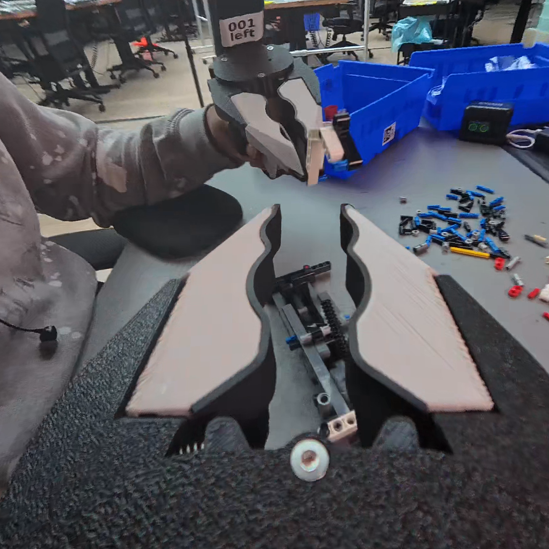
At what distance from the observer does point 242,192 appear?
0.514m

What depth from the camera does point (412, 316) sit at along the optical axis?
8.0 centimetres

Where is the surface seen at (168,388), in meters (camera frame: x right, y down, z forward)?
(-0.020, 0.021, 0.071)

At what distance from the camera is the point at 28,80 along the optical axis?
145.02 inches

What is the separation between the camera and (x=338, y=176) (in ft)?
1.667

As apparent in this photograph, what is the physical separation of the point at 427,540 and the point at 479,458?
17 mm

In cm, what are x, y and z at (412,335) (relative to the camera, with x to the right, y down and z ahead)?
(3.2, 1.3, 7.6)

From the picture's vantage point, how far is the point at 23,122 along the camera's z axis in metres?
0.377

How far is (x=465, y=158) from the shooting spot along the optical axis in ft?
1.662

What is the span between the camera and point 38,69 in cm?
294.0

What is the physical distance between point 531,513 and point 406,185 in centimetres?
48.4

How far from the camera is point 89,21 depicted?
143.70 inches

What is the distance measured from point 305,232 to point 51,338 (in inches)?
10.58

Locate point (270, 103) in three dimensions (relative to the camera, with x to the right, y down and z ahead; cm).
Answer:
(-0.2, -15.7, 29.7)

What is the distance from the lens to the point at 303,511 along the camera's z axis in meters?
0.050
